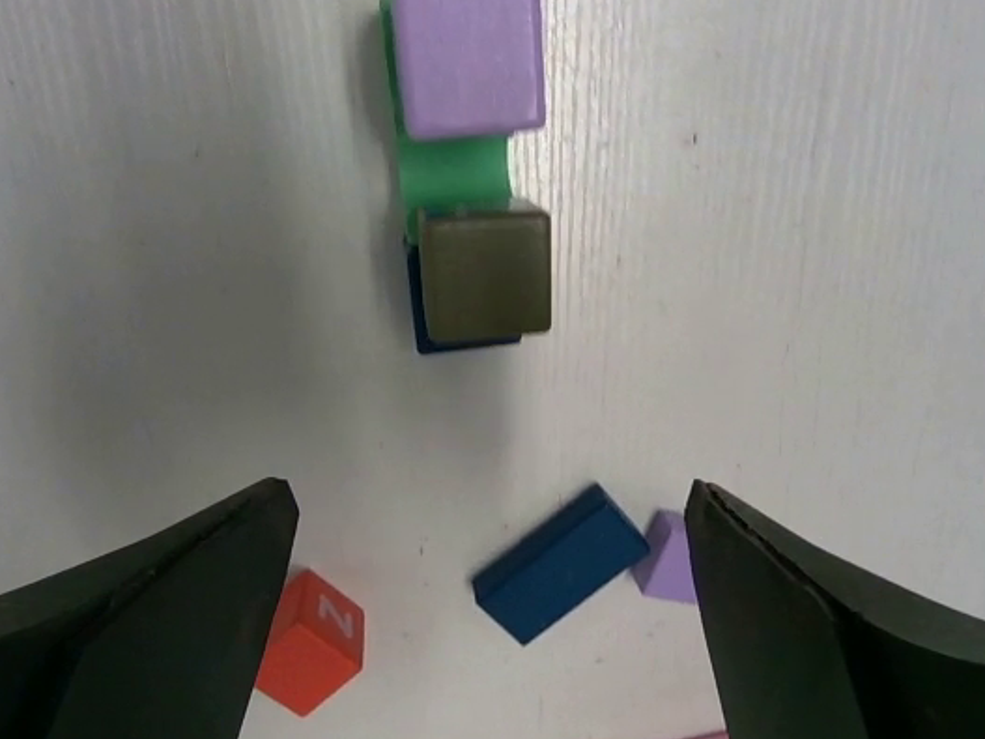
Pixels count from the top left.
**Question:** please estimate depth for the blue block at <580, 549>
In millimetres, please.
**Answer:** 257 millimetres.

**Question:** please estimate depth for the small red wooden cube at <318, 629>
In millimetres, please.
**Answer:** 236 millimetres.

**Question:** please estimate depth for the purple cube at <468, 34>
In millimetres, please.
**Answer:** 147 millimetres.

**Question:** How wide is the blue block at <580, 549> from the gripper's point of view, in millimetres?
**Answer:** 31 millimetres.

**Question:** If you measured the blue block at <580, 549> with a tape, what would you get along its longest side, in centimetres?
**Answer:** 6.0 centimetres.

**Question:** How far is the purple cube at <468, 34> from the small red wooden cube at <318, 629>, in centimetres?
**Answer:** 17.9 centimetres.

